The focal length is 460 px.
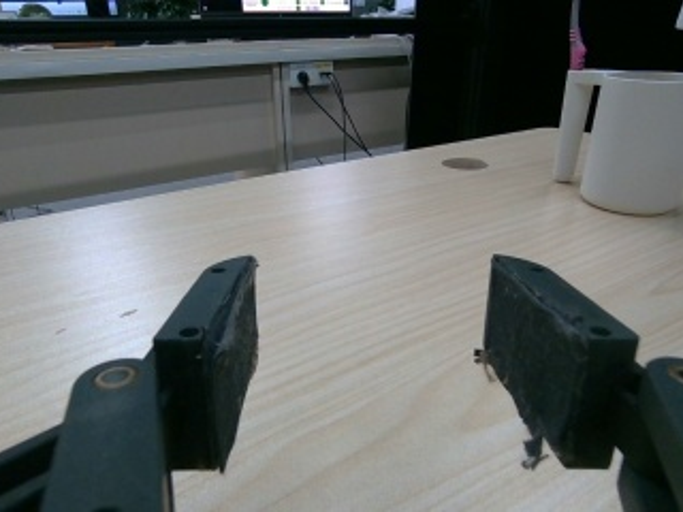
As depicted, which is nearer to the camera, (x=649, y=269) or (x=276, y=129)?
(x=649, y=269)

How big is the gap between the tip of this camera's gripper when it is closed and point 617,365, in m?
0.056

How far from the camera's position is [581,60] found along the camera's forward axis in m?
0.392

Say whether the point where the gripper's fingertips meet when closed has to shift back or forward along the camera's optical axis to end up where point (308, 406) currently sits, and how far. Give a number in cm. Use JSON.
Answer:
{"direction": "forward", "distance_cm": 6.9}

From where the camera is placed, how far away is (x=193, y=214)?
373 mm

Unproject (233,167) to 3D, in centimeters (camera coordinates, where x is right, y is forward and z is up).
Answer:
(-38.3, 163.7, 31.4)

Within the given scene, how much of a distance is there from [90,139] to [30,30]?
1.892 feet

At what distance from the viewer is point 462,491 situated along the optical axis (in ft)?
0.488

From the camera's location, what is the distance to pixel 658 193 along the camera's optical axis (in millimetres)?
341

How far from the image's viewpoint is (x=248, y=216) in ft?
1.207

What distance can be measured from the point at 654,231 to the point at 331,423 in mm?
289

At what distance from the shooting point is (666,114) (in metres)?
0.316

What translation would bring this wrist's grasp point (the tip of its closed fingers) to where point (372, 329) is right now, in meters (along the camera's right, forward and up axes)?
(0.007, 0.115, -0.029)

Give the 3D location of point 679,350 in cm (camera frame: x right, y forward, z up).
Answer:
(15.4, 21.2, -4.3)

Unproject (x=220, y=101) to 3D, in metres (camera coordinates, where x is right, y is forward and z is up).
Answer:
(-0.400, 1.525, 0.512)

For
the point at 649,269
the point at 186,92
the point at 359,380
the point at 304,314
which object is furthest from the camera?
the point at 186,92

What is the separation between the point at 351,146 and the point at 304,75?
1.052 feet

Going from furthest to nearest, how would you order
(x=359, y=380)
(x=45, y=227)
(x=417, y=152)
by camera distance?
(x=417, y=152) > (x=45, y=227) > (x=359, y=380)

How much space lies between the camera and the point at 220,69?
148.6 cm

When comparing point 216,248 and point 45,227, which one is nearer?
point 216,248

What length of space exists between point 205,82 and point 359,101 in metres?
0.584

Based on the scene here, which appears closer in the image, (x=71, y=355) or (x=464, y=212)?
(x=71, y=355)

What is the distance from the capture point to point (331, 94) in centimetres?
168.8

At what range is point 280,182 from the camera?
450 mm

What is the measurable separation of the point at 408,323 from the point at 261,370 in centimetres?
7.7

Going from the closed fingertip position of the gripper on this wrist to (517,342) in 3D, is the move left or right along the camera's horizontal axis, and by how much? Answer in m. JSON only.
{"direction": "right", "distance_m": 0.026}

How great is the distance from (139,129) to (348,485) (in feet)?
4.907
